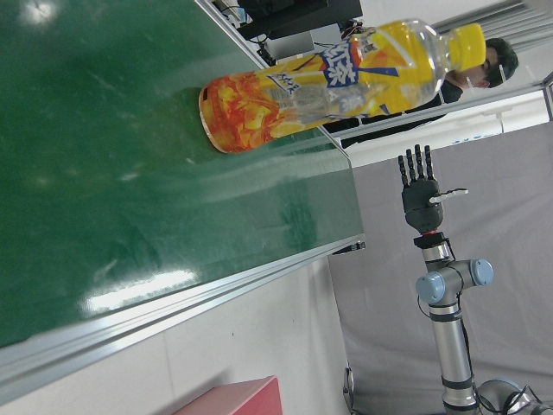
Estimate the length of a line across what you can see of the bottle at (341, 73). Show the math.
Physical size ≈ 5.6 cm
Edge pixels: (333, 45), (353, 115)
Size in the image = √((353 - 333)² + (115 - 45)²) = 73 px
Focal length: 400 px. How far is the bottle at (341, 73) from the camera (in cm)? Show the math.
Distance from the camera = focal length × physical size / size in the image = 400 × 5.6 / 73 = 30.7 cm
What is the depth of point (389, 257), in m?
1.576
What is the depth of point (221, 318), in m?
0.722
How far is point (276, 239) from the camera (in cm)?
45.9
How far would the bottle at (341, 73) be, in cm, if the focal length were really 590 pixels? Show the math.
Distance from the camera = focal length × physical size / size in the image = 590 × 5.6 / 73 = 45.3 cm
